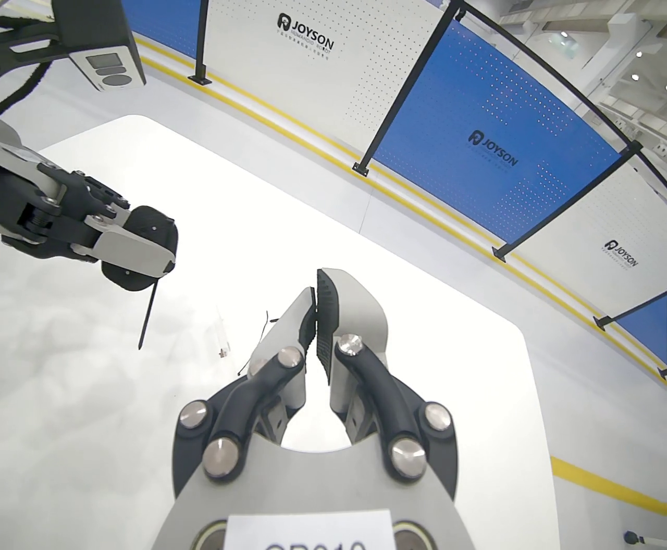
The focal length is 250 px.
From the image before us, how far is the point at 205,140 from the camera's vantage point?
57.96 inches

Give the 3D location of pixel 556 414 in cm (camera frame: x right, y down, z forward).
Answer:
(136.6, 83.7, 142.1)

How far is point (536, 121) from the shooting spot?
1342 millimetres

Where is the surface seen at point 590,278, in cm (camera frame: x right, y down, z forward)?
(231.9, 5.3, 209.0)

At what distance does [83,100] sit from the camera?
127.8 centimetres

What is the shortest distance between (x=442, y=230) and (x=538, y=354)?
3.574ft

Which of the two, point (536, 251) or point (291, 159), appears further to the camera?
point (536, 251)

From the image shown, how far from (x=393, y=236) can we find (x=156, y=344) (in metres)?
1.608

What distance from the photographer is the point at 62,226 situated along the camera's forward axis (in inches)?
4.91

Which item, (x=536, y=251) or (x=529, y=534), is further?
(x=536, y=251)

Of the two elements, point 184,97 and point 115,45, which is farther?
point 184,97

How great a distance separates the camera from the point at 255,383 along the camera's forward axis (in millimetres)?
72

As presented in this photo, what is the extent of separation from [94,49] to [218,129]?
174.6 centimetres

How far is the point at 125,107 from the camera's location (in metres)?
1.370

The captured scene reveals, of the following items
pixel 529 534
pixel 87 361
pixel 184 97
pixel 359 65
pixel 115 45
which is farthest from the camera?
pixel 184 97

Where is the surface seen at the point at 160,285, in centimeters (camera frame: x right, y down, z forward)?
(-20.7, 1.7, 31.7)

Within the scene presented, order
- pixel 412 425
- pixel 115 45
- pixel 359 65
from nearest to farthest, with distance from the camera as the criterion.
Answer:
pixel 412 425, pixel 115 45, pixel 359 65

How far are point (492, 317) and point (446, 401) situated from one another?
27.7 centimetres

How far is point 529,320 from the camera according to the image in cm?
188.0

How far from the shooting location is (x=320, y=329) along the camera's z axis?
108mm

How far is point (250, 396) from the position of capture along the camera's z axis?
0.223ft

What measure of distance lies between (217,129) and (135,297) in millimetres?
1645

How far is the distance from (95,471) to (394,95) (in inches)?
76.21
